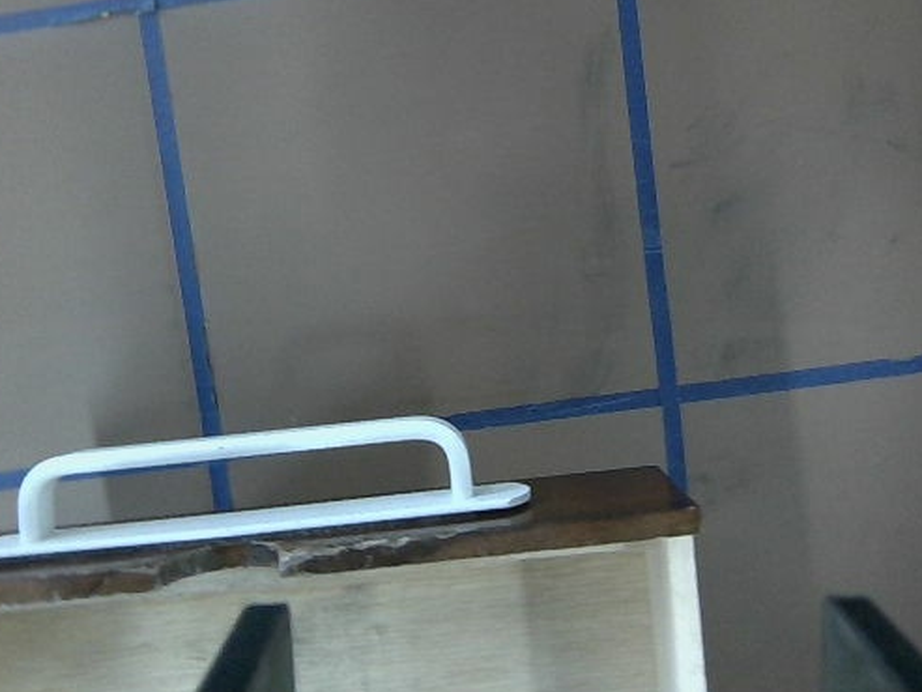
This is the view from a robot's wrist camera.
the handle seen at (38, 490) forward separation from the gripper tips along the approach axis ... 156 mm.
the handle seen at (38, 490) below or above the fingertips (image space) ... Above.
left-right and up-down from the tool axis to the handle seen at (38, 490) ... 176 mm left, 26 mm down.
